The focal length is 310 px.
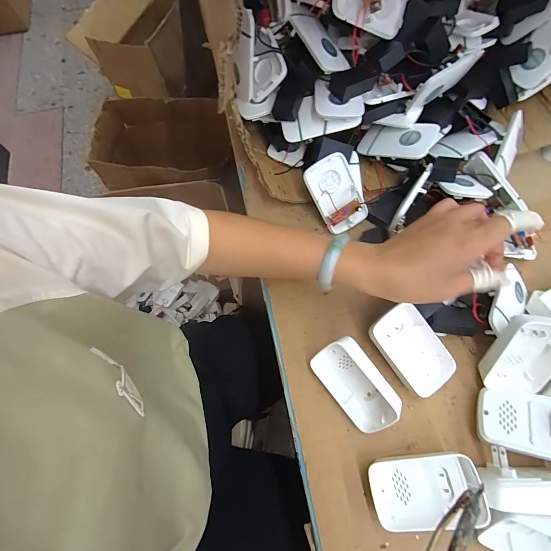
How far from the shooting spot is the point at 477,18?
0.40 metres

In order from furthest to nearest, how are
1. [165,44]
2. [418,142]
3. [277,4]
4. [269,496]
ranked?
[165,44]
[269,496]
[418,142]
[277,4]

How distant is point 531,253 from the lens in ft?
1.28

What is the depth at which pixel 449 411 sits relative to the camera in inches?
13.75

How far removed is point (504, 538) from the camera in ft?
1.00

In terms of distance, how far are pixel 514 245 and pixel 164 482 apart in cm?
46.8

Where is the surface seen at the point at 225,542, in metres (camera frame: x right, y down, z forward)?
(-0.073, 0.395, 0.465)

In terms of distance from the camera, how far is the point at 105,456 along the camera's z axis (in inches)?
8.42

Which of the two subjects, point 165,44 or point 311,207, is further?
point 165,44

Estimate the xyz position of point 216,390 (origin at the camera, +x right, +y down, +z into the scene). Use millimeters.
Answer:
(-110, 214, 583)

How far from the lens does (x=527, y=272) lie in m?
0.41

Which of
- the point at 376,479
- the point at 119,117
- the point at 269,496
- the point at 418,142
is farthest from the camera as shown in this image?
the point at 119,117

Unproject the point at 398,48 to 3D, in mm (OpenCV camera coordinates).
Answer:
(142, -261, 362)

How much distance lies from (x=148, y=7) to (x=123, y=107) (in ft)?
2.39

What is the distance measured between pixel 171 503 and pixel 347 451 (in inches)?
7.24

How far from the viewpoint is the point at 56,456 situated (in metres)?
0.19

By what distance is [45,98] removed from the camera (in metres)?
1.59

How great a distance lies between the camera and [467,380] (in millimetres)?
359

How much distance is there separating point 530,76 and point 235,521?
0.77 meters

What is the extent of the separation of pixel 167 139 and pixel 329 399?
1.18 meters

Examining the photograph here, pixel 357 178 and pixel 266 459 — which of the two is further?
pixel 266 459

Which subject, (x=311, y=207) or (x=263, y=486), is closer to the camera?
(x=311, y=207)

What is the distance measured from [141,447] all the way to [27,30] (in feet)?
7.92
